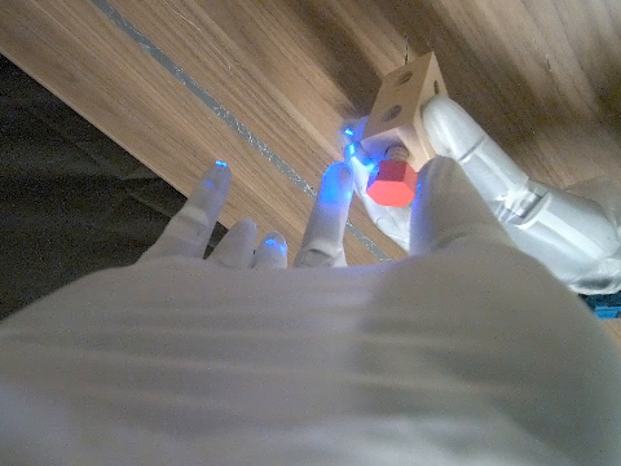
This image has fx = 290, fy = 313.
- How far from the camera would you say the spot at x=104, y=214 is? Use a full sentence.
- In camera coordinates, the spot at x=104, y=214 has a depth of 46.7 cm.
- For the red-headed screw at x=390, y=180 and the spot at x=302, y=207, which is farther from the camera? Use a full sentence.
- Of the red-headed screw at x=390, y=180 and the spot at x=302, y=207, the more distant from the viewpoint is the spot at x=302, y=207.
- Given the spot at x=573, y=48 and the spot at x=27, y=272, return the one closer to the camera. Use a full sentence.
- Between the spot at x=573, y=48 and the spot at x=27, y=272, the one more in the foreground is the spot at x=573, y=48.
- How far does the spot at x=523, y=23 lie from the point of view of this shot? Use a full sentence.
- From the viewpoint of this photo, the spot at x=523, y=23 is 22.5 cm away.
